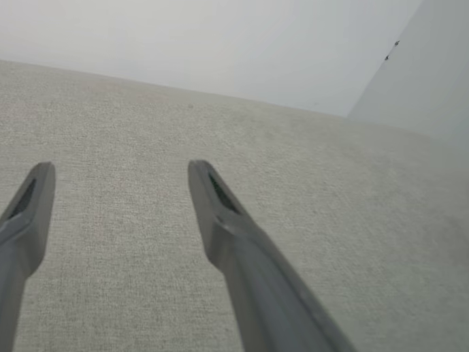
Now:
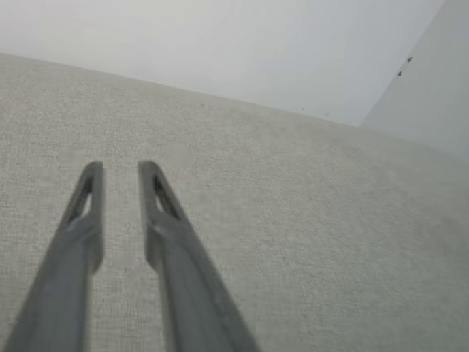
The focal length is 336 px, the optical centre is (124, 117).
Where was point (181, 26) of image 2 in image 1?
[163, 17]
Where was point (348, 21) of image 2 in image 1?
[336, 7]
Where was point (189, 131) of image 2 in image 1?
[179, 140]
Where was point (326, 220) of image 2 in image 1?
[333, 236]
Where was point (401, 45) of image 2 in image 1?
[388, 30]
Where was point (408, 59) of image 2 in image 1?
[395, 44]
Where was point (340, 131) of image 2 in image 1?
[334, 125]
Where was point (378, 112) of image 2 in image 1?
[366, 98]
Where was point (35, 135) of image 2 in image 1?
[4, 159]
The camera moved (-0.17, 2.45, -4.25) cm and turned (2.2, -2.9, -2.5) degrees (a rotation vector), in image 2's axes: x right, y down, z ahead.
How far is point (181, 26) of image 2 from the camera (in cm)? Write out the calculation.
Match in image 1: (163, 17)
Lens distortion: small
Corrected for the turn = (163, 17) rotated by (-2.2, 2.9, 2.5) degrees = (184, 32)
Parallax in y = 32 - 26 = 6 px, too small to triangulate
Depth ≈ 67.4 cm
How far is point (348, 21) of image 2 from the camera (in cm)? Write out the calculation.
Match in image 1: (336, 7)
Lens distortion: small
Corrected for the turn = (336, 7) rotated by (-2.2, 2.9, 2.5) degrees = (362, 27)
Parallax in x = 362 - 348 = 14 px
Pixels from centre = 362 - 124 = 238 px
Depth = (focal length × move right - pixels from centre × move ahead) / parallax = (336 × (-0.17) - 238 × (-4.25)) / 14 = (-57.12 - (-1011.5)) / 14 = 954.38 / 14 = 68.2 cm
